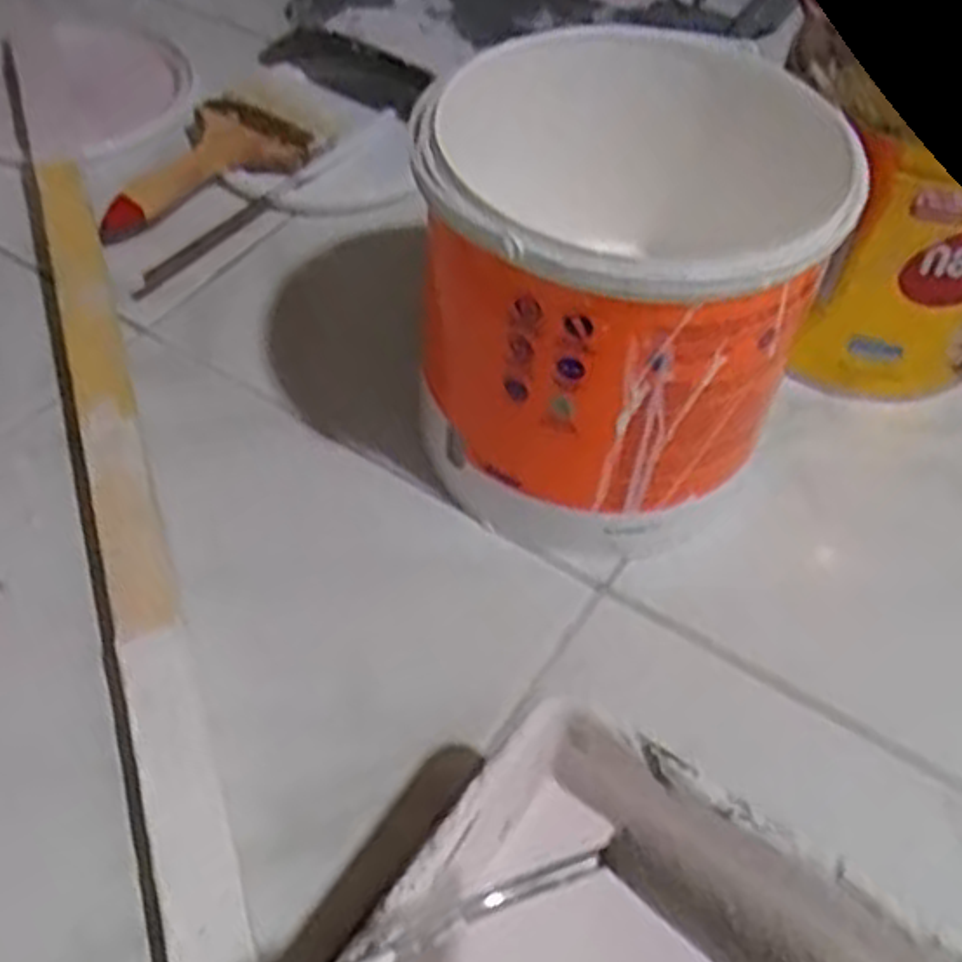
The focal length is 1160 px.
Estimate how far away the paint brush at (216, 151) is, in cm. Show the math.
Edge pixels: (100, 239), (330, 112)
Real size across the view ≈ 17.6 cm
Size in the image = √((330 − 100)² + (239 − 112)²) = 263 px
Depth = focal length × real size / size in the image = 1160 × 17.6 / 263 = 77.6 cm
